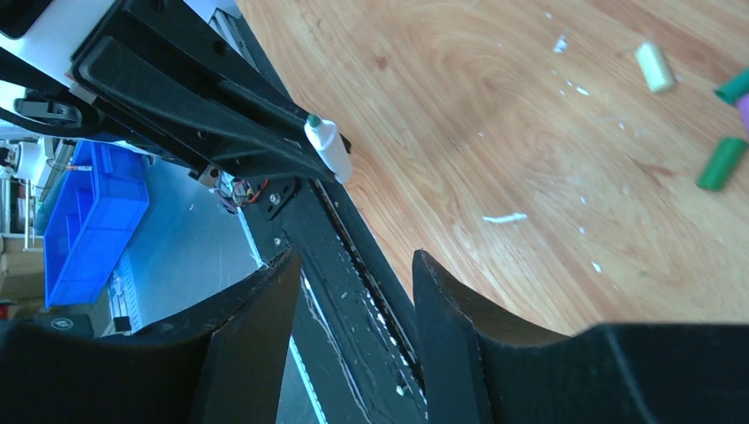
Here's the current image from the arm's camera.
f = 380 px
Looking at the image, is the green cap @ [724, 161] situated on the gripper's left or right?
right
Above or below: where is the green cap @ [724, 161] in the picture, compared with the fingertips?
above
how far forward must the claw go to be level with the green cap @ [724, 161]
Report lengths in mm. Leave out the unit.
77
